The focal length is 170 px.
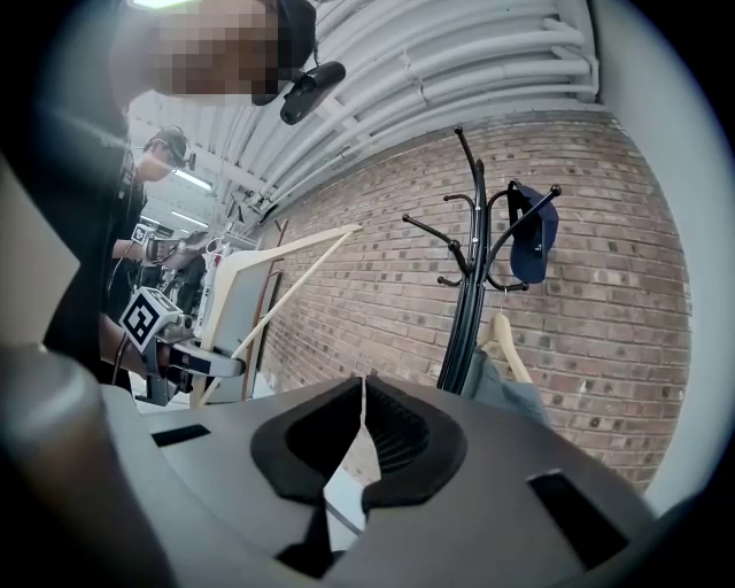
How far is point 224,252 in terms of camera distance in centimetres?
128.5

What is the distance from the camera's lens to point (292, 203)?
7.498ft

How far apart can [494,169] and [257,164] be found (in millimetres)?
3009

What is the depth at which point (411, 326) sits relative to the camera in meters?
0.72

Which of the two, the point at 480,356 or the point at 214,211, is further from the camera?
the point at 214,211

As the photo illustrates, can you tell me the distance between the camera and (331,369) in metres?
0.95

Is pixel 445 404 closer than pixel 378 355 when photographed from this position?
Yes

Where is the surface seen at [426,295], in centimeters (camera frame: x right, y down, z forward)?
(25.6, 2.3, 71.8)

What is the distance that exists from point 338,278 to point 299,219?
123.6cm

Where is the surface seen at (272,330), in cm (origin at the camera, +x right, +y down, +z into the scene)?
(-93.0, 39.5, 156.8)

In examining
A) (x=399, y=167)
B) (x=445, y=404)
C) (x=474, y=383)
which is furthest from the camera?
(x=399, y=167)

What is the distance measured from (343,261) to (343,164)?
1094mm

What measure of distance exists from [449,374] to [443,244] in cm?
58.0

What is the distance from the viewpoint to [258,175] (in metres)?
2.29

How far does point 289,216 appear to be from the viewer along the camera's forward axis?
216.1 cm

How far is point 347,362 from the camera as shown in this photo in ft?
2.92

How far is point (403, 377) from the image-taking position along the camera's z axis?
0.68 m

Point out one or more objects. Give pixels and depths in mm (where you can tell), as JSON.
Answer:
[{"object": "rack", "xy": [469, 287], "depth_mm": 352}, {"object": "grey garment", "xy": [512, 396], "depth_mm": 192}, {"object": "blue cap", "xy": [533, 248]}]
